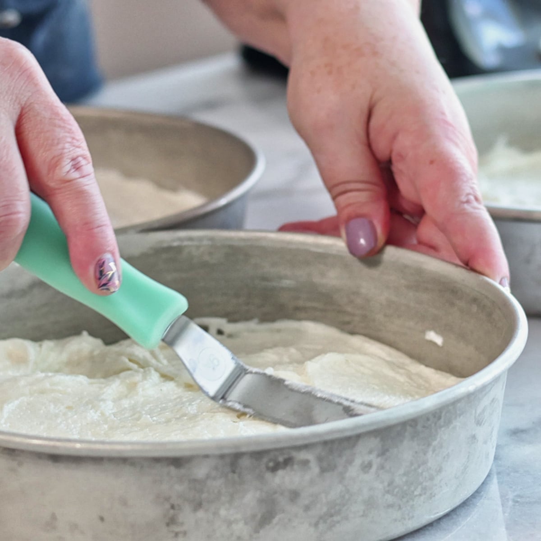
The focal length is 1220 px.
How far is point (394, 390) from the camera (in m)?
0.536
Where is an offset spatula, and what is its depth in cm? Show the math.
Location: (180, 334)
Endpoints: (26, 237), (345, 418)
Size in pixels = √((345 - 26)² + (418 - 237)²) = 367 px
Actual size ≈ 15.4 cm
Depth = focal length · actual size / size in pixels = 1220 · 15.4 / 367 = 51.2 cm
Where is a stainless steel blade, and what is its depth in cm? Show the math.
Location: (254, 383)
Endpoints: (162, 338), (372, 411)
Size in pixels = √((372 - 162)² + (411 - 338)²) = 222 px
Actual size ≈ 9.3 cm
Depth = focal length · actual size / size in pixels = 1220 · 9.3 / 222 = 51.1 cm
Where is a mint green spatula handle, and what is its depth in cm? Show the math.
Location: (119, 307)
Endpoints: (26, 236), (167, 325)
Size in pixels = √((167 - 26)² + (325 - 236)²) = 167 px
Actual size ≈ 7.0 cm
Depth = focal length · actual size / size in pixels = 1220 · 7.0 / 167 = 51.1 cm
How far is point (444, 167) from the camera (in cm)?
56.6
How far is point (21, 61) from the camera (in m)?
0.493
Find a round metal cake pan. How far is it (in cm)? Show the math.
Location: (176, 163)
Endpoints: (70, 110), (247, 194)
Size in pixels = √((247 - 70)² + (194 - 110)²) = 196 px
Actual size ≈ 12.7 cm
Depth = focal length · actual size / size in pixels = 1220 · 12.7 / 196 = 79.1 cm
